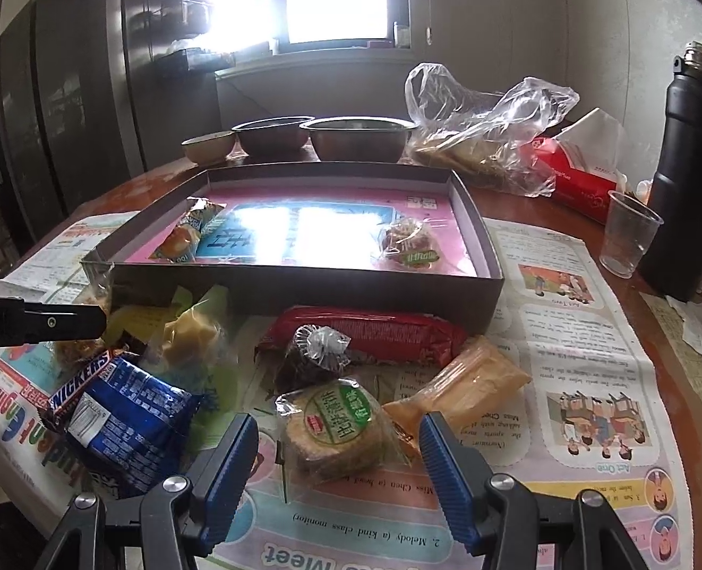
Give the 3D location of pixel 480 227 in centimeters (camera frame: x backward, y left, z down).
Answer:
(-22.2, -9.3, -4.4)

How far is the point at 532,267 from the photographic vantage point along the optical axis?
0.805ft

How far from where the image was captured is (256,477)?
0.370 feet

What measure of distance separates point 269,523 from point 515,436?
0.376 feet

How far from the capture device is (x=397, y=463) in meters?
0.119

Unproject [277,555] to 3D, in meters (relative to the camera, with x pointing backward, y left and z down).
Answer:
(-0.086, 0.027, 0.097)

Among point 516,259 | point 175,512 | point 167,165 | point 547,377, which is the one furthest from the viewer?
point 167,165

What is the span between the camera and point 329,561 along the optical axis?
8.5cm

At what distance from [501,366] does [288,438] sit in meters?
0.100

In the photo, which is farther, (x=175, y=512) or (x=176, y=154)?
(x=176, y=154)

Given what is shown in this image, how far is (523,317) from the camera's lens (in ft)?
0.637

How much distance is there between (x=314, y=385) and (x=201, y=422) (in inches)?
2.29

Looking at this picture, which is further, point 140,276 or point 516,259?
point 516,259

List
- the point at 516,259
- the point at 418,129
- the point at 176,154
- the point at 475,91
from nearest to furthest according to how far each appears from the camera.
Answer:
1. the point at 516,259
2. the point at 475,91
3. the point at 418,129
4. the point at 176,154

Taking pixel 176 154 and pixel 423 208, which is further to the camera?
pixel 176 154

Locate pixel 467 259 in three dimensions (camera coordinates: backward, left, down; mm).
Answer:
(-225, -84, -20)

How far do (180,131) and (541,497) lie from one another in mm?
1376

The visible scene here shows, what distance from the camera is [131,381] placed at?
12.3 centimetres

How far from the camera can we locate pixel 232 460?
80 millimetres

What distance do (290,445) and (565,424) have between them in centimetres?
13.4

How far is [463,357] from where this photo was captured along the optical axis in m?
0.142

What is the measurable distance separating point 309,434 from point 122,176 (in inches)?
43.28

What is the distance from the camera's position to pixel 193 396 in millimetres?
122
